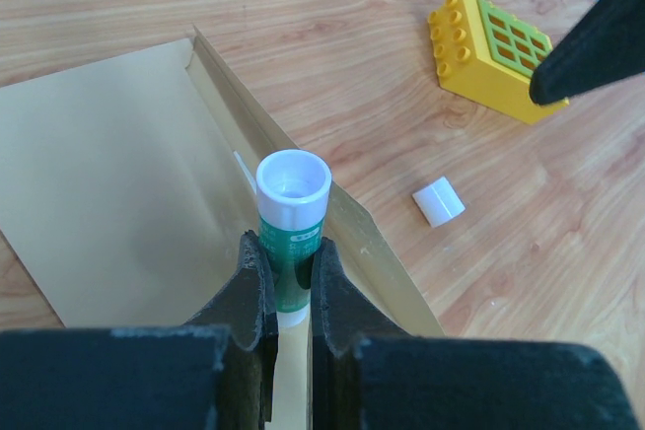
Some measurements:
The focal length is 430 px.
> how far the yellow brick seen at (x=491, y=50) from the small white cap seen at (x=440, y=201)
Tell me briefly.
~0.120 m
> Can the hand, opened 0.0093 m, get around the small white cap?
no
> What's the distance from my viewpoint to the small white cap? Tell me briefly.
About 0.220 m from the camera.
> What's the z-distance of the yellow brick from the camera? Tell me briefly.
Roughly 0.272 m.
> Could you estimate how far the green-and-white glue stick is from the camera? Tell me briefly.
Around 0.108 m.
